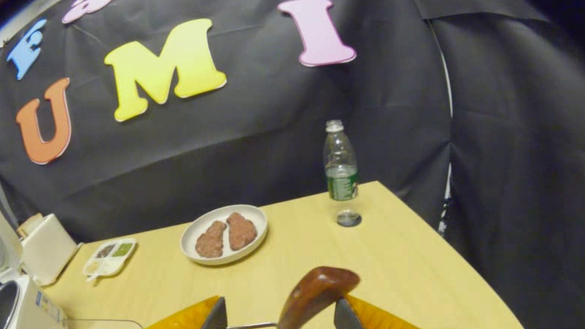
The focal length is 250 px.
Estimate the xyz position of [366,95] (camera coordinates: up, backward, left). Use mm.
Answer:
(249, -688, -225)

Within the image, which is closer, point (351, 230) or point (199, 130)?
point (351, 230)

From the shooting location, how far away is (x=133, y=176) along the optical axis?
60.7cm

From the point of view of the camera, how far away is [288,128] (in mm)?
673

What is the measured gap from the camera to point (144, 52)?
0.550 m

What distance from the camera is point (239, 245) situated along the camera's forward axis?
1.395ft

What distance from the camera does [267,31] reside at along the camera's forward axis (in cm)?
60.2

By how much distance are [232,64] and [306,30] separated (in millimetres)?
249

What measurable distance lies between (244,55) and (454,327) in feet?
2.605

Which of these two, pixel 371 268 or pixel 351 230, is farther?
pixel 351 230

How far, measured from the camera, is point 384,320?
0.090 m

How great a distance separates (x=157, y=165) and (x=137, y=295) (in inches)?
16.76

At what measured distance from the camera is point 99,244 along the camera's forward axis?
19.98 inches

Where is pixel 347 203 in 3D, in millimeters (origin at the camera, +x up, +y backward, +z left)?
(-81, -438, -105)

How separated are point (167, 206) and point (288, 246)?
1.459 feet

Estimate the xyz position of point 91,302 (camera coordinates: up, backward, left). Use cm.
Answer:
(-29.9, -27.8, 42.6)

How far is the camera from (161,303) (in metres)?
0.295

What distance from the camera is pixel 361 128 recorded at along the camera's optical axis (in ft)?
2.330

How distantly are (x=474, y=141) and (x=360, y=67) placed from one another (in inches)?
18.80

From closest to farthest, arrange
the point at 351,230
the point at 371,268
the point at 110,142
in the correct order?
the point at 371,268 → the point at 351,230 → the point at 110,142

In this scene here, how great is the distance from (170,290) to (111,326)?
15.0 cm

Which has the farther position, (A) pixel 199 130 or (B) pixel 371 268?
(A) pixel 199 130

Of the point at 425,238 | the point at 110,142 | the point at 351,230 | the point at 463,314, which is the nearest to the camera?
the point at 463,314
